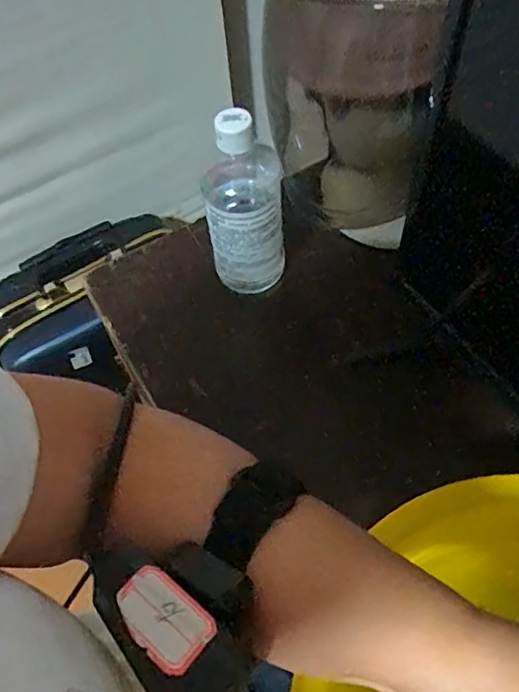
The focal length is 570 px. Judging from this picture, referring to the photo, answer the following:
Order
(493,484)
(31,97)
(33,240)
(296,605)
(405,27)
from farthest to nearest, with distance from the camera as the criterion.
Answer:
(33,240) → (31,97) → (405,27) → (493,484) → (296,605)

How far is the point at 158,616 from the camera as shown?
0.661 feet

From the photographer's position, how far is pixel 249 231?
495 millimetres

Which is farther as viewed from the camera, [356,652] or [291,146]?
[291,146]

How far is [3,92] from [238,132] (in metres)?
0.50

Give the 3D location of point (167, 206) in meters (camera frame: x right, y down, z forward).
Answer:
(-0.175, -0.265, 1.087)

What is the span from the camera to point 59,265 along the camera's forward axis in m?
0.97

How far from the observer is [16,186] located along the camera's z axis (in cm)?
86.9

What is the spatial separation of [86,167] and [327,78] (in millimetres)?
567

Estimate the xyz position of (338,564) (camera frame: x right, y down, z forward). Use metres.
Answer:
(0.030, 0.084, 0.215)

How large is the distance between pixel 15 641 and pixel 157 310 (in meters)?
0.44

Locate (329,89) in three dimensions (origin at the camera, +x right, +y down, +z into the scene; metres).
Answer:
(0.055, -0.199, 0.446)

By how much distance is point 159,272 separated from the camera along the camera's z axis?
0.59m

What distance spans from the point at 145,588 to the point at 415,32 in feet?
1.24

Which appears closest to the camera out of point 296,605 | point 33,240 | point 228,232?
point 296,605

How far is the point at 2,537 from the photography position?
8.09 inches

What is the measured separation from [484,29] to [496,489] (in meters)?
0.27

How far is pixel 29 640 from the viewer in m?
0.18

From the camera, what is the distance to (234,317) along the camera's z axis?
581 millimetres

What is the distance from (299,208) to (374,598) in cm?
42.6

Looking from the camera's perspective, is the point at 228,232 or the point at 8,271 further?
the point at 8,271

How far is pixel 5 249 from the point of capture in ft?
3.10

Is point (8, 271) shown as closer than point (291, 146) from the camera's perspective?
No
